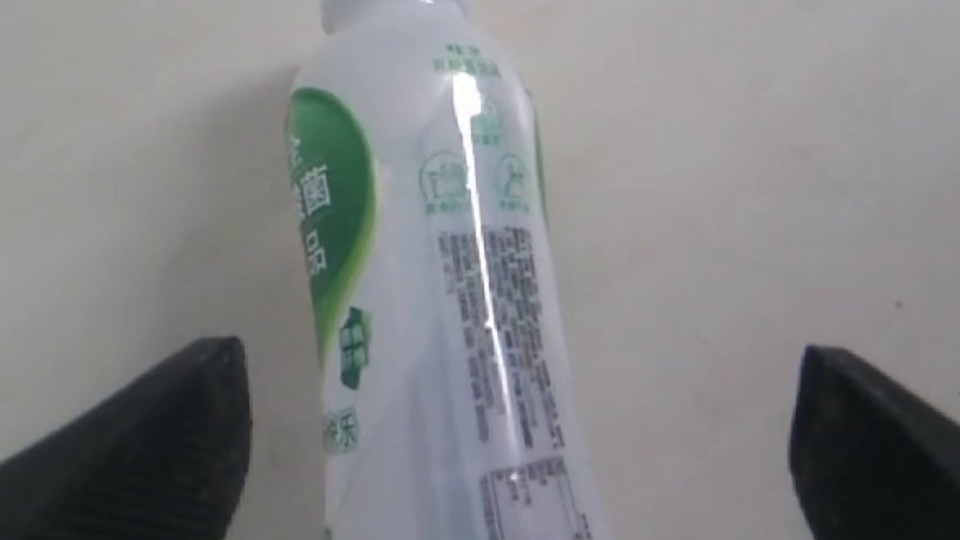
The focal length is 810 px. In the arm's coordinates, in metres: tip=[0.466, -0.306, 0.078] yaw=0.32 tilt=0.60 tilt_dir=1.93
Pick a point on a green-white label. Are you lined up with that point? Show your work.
Green-white label: pixel (445, 291)
Where the gripper would land if lowered straight down: (536, 398)
Error right in the image ≈ -0.018 m
Error up in the image ≈ 0.021 m
Image right, in the arm's axes = (cos(yaw), sin(yaw)) = (cos(0.32), sin(0.32)) = (0.949, 0.315)
Image up, in the arm's axes = (-sin(yaw), cos(yaw)) = (-0.315, 0.949)
Move = error right × image right + error up × image up = -0.018 × (0.949, 0.315) + 0.021 × (-0.315, 0.949) = (-0.024, 0.014) m
Target = tip + move = (0.466, -0.306) + (-0.024, 0.014) = (0.442, -0.292) m
Length of the move = √((-0.024)² + 0.014²) = 0.028 m
Lined up (within 0.02 m)? 0.028 ≥ 0.02, so no
